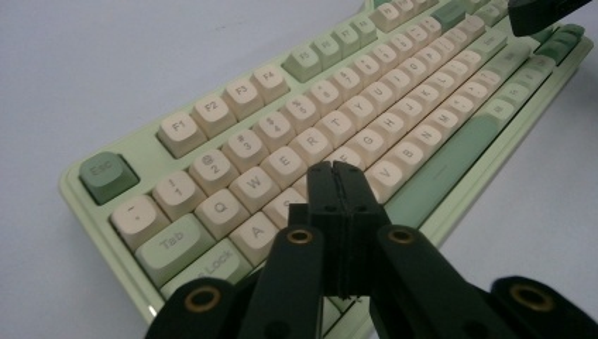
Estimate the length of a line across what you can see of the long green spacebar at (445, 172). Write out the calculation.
Physical span ≈ 1.7 cm
Opposite edges: (431, 158), (456, 183)
Apparent span = √((456 - 431)² + (183 - 158)²) = 35 px
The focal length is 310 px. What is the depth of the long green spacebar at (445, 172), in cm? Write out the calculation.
Distance = focal length × physical span / apparent span = 310 × 1.7 / 35 = 15.1 cm
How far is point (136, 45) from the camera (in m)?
0.238
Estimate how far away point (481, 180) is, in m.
0.164
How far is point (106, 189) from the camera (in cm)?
13.1
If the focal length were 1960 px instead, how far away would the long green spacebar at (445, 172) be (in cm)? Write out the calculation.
Distance = focal length × physical span / apparent span = 1960 × 1.7 / 35 = 95.2 cm
